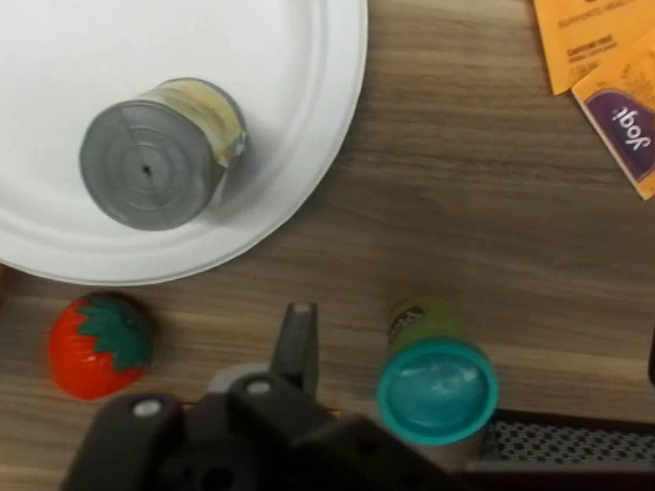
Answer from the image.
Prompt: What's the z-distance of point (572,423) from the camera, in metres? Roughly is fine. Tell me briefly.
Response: It's 0.32 m away.

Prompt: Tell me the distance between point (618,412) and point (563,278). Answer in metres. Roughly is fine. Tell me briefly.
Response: 0.09 m or so.

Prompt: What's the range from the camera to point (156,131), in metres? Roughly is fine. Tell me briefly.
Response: Around 0.21 m.

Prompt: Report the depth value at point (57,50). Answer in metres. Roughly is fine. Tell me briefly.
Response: 0.26 m or so.

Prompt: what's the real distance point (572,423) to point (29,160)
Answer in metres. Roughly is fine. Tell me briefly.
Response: approx 0.29 m

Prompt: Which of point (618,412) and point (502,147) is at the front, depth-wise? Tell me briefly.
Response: Going with point (502,147).

